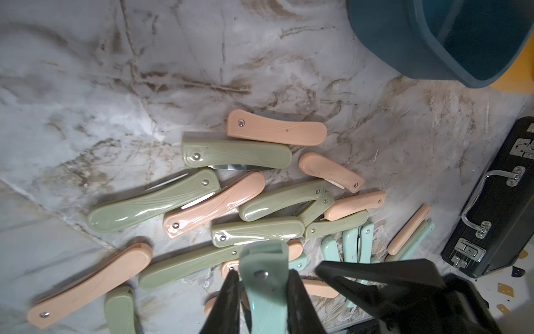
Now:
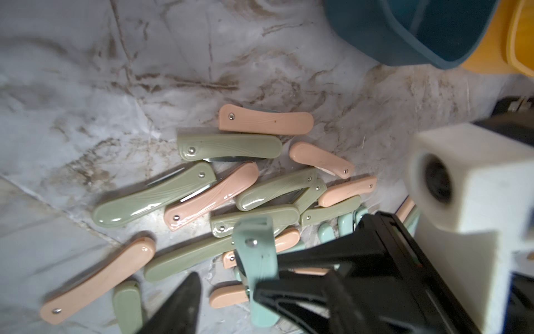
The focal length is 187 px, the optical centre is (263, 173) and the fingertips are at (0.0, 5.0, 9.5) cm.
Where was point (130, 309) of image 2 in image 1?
[122, 315]
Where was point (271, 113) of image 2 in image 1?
[283, 121]
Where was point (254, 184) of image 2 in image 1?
[260, 195]
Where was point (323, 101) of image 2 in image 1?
[338, 111]
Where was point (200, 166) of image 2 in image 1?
[204, 172]
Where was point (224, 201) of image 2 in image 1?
[227, 209]
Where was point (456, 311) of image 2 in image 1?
out of view
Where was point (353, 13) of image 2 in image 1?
[381, 19]
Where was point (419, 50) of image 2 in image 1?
[451, 65]
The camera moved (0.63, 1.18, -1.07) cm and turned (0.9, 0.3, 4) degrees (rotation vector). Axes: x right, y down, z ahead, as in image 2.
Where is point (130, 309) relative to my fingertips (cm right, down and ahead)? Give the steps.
In image 1: (122, 315)
Lens distortion: small
Corrected for the turn = (122, 315) rotated by (-0.9, -0.3, -4) degrees = (129, 330)
Disparity in y = 330 - 309 = 21 px
Pixels from centre = 330 - 173 = 157 px
Depth = (focal length * move down - pixels from centre * move ahead) / disparity = (187 * 1.18 - 157 * (-1.07)) / 21 = (220.66 - (-167.99)) / 21 = 388.65 / 21 = 18.5 cm
Right of the camera ≈ -13.2 cm
Down from the camera ≈ 12.6 cm
From the fingertips = (right, down, depth) - fingertips = (-13.2, 12.6, 18.5) - (0.0, 5.0, 9.5) = (-13.2, 7.6, 9.0) cm
Between the fingers? no
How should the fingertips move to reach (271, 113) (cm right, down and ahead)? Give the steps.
In image 1: (283, 121)
Lens distortion: small
Corrected for the turn = (283, 121) rotated by (-0.9, -0.3, -4) degrees = (278, 123)
Disparity in y = 123 - 113 = 10 px
Pixels from centre = 123 - 173 = -50 px
Depth = (focal length * move down - pixels from centre * move ahead) / disparity = (187 * 1.18 - (-50) * (-1.07)) / 10 = (220.66 - 53.5) / 10 = 167.16 / 10 = 16.7 cm
Right of the camera ≈ 0.7 cm
Down from the camera ≈ -5.0 cm
From the fingertips = (right, down, depth) - fingertips = (0.7, -5.0, 16.7) - (0.0, 5.0, 9.5) = (0.7, -10.0, 7.2) cm
Between the fingers? no
